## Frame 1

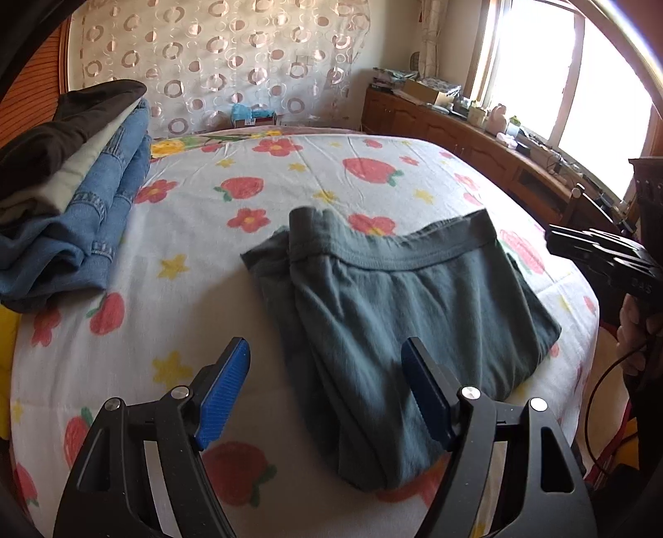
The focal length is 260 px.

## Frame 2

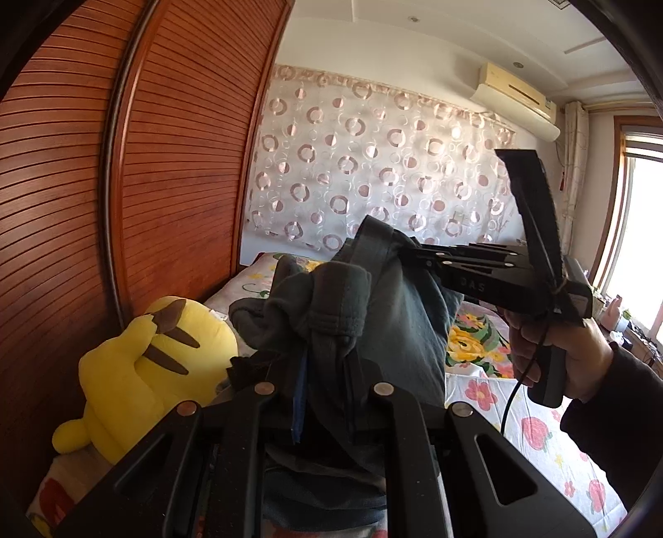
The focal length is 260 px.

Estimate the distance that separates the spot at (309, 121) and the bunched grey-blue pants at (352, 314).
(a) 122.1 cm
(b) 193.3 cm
b
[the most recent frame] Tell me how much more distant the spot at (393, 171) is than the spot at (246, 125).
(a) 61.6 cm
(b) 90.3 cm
b
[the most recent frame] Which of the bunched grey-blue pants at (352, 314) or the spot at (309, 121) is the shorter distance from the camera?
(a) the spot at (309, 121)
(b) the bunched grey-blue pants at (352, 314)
b
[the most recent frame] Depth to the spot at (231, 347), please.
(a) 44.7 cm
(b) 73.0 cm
a
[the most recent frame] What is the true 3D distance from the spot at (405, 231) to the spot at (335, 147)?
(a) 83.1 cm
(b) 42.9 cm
a
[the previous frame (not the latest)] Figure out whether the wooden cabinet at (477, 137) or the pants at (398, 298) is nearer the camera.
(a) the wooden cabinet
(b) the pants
b
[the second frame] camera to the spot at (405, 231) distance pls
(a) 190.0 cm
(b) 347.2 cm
a
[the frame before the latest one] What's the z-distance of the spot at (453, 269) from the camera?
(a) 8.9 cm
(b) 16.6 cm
b
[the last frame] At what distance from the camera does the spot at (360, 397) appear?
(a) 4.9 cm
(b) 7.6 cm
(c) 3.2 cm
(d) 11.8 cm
b
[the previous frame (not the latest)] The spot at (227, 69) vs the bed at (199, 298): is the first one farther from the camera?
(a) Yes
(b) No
a
